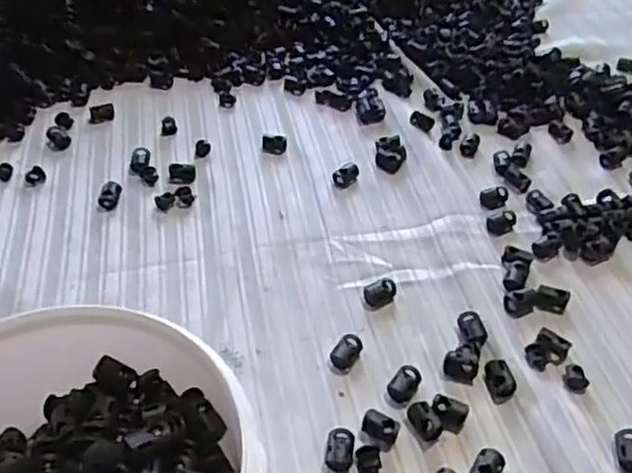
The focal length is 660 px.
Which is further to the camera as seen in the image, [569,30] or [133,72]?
[569,30]

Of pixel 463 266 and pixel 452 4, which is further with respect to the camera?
pixel 452 4

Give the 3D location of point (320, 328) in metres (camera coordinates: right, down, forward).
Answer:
(0.003, 0.056, 0.404)

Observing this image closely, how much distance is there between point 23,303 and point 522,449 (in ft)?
0.997

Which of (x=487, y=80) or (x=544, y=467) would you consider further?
(x=487, y=80)

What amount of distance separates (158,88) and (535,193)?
0.335 metres

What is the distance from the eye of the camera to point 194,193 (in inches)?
19.05

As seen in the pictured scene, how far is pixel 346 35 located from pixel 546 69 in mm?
189

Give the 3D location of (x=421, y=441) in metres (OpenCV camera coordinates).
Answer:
(0.056, 0.110, 0.353)

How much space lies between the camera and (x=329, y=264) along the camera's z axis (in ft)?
1.446

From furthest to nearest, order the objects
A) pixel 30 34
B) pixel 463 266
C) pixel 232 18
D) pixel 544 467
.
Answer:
pixel 232 18 → pixel 30 34 → pixel 463 266 → pixel 544 467

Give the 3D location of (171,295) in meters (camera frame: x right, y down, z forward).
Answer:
(-0.092, 0.037, 0.418)

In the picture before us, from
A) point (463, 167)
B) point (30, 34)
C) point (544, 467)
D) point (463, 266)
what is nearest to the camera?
point (544, 467)

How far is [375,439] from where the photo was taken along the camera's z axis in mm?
349

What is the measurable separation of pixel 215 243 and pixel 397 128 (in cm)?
19.2

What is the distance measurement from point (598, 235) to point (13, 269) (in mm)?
393

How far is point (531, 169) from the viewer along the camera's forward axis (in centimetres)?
51.8

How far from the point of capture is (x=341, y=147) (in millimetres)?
533

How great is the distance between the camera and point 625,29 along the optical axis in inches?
27.50

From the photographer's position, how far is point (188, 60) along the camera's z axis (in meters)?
0.605

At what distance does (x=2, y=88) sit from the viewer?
0.549 meters

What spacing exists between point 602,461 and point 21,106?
1.629ft

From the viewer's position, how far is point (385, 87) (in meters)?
0.591
